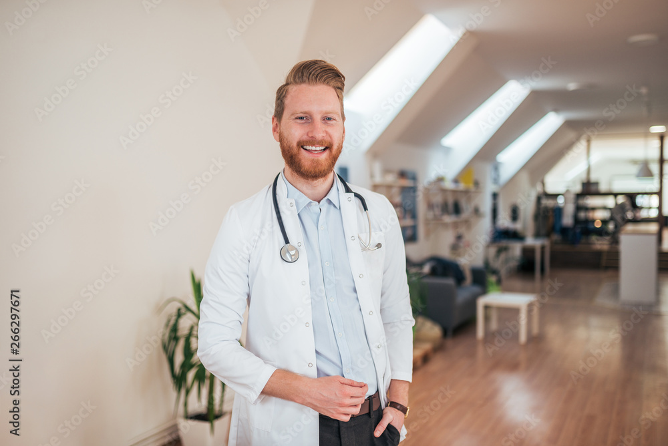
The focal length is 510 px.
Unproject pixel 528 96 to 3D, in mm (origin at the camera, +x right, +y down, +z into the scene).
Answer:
(2992, -1945, 7898)

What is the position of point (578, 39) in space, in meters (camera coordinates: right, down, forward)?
(2.48, -1.87, 5.21)

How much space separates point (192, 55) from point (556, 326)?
5.34 m

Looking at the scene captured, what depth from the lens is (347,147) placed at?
5527 mm

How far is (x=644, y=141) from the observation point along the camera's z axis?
573 inches

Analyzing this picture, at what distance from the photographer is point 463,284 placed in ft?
22.5

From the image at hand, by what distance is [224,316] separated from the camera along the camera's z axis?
4.35ft

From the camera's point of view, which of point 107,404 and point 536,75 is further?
point 536,75

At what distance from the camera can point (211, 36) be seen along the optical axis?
3418 millimetres

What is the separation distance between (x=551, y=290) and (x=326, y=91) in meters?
8.68

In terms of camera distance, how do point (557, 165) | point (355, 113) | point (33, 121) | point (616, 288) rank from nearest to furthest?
1. point (33, 121)
2. point (355, 113)
3. point (616, 288)
4. point (557, 165)

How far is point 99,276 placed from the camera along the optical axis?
2.78m

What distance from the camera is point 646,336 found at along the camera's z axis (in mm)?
5832

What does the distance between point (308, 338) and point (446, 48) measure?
14.7 ft

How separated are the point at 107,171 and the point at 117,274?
0.57m

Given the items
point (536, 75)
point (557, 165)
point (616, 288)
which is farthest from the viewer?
point (557, 165)

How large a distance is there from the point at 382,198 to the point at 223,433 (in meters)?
2.07

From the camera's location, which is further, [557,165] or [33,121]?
[557,165]

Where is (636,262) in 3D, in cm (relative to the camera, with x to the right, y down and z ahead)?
(447, 58, 758)

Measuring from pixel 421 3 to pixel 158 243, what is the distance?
112 inches

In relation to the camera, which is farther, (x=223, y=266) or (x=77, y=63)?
(x=77, y=63)

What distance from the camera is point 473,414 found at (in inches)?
150

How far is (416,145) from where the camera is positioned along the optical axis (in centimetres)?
737
